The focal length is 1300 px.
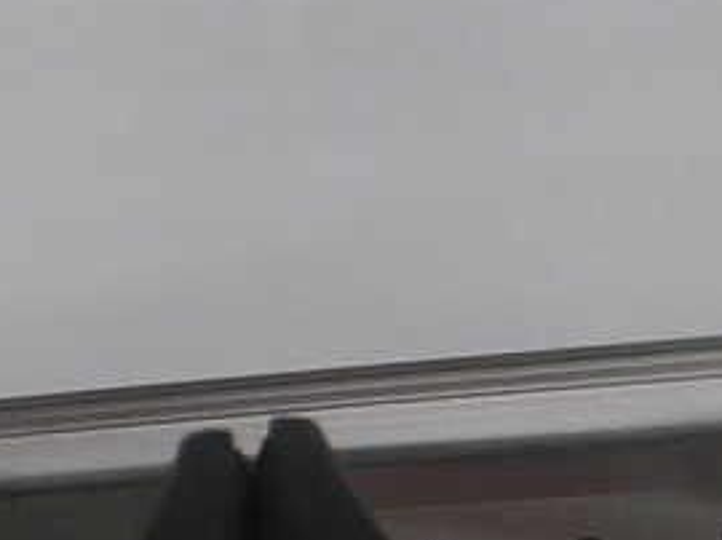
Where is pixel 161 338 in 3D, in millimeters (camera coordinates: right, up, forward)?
(-43, -15, 282)

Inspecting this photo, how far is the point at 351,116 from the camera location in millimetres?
269

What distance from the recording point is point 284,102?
0.269m

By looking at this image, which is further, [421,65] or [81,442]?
[81,442]

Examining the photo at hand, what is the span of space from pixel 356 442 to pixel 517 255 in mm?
52

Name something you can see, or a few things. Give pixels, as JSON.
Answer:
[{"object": "ledge", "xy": [193, 423]}]

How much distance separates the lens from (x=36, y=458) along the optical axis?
0.287 m

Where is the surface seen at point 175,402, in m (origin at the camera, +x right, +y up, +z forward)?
(-0.040, -0.029, 0.285)

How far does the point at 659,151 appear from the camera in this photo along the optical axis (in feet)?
0.880

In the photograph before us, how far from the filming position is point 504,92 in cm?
26.7

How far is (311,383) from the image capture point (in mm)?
283

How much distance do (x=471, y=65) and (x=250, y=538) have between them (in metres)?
0.185

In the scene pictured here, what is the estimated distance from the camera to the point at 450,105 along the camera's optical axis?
26.8cm

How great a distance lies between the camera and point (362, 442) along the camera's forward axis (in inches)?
11.14

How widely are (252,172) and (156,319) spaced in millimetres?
39

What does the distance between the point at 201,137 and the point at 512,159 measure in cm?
6.4
